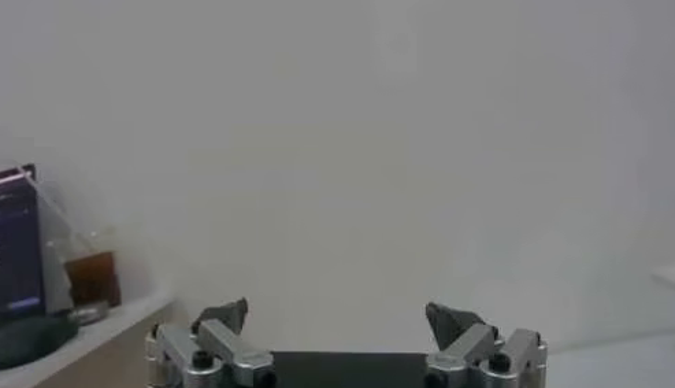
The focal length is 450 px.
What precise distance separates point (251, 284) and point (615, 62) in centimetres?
61.7

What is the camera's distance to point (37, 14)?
28.73 inches

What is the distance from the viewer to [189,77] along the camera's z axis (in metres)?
0.70

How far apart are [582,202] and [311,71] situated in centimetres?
43.1

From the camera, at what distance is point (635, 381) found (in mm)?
542

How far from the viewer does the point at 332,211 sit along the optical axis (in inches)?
27.18

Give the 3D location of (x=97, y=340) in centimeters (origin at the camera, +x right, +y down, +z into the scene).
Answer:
(-29.6, 18.0, 53.9)

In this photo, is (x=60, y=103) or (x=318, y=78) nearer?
(x=318, y=78)

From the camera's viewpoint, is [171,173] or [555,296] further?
[171,173]

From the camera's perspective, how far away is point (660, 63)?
615mm

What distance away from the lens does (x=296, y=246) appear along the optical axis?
70.3 centimetres

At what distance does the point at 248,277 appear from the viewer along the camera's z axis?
0.72m

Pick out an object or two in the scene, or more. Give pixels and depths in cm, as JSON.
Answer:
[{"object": "cup", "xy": [91, 276], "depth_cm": 66.0}]

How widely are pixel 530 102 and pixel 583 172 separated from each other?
0.12 m

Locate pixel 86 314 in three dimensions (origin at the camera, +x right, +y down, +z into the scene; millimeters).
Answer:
(-338, 162, 589)

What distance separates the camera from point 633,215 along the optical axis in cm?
63.4

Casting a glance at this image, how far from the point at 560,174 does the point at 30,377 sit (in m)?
0.69
